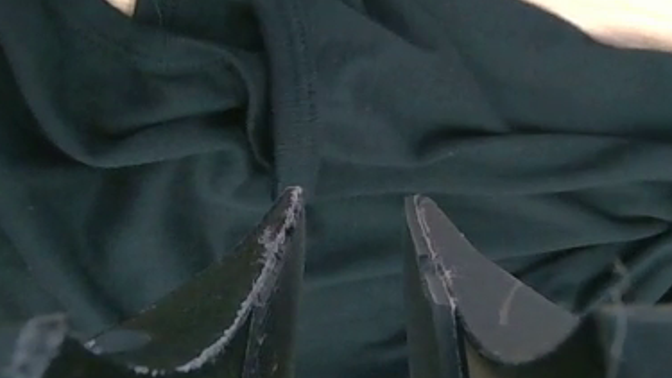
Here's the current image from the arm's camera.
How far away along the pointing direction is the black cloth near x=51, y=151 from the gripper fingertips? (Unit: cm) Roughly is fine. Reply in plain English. Roughly 5 centimetres ahead of the tips.
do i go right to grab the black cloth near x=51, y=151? nope
